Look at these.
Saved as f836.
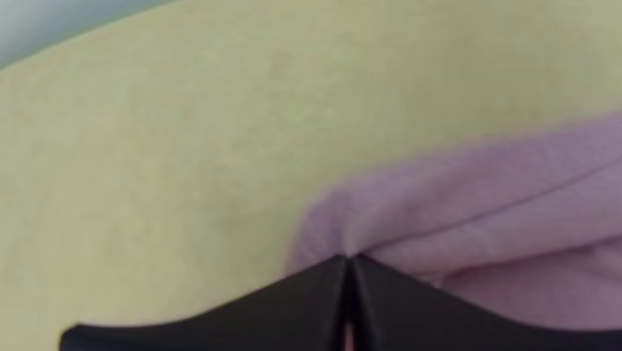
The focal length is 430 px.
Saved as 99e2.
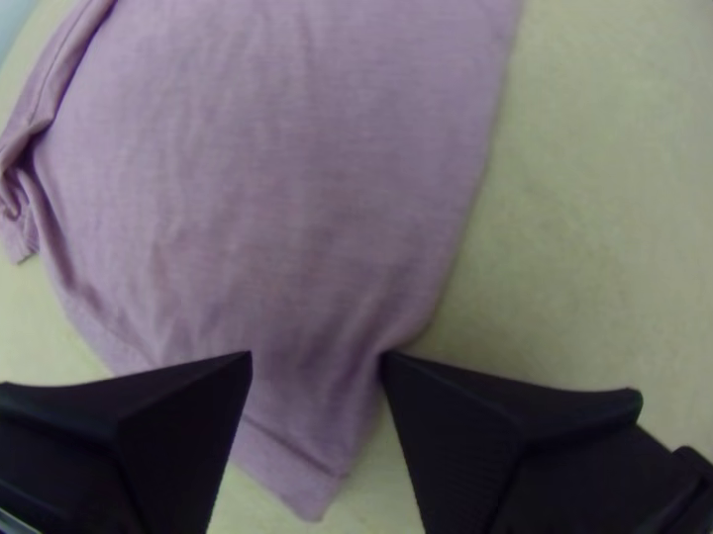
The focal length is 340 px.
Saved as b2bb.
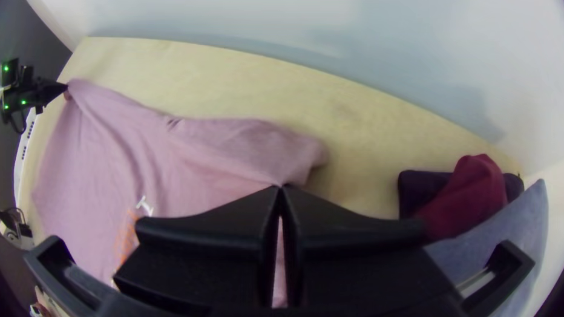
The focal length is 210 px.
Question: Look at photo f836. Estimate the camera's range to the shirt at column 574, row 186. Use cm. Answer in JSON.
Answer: {"result_cm": 13.2}

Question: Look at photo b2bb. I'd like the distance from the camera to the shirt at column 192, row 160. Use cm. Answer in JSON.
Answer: {"result_cm": 19.3}

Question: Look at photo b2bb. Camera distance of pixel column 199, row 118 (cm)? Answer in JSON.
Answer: {"result_cm": 21.4}

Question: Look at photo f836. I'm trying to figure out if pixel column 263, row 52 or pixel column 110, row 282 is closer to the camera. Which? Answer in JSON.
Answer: {"result": "pixel column 110, row 282"}

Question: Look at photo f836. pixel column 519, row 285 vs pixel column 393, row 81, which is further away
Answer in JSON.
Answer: {"result": "pixel column 393, row 81"}

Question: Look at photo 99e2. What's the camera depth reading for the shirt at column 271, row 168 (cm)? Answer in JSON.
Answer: {"result_cm": 12.5}

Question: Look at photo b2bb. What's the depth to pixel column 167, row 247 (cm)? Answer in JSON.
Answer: {"result_cm": 3.9}

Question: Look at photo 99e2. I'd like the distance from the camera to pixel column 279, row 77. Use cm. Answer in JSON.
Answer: {"result_cm": 12.6}

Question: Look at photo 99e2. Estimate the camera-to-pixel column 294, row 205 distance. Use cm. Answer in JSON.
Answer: {"result_cm": 12.3}

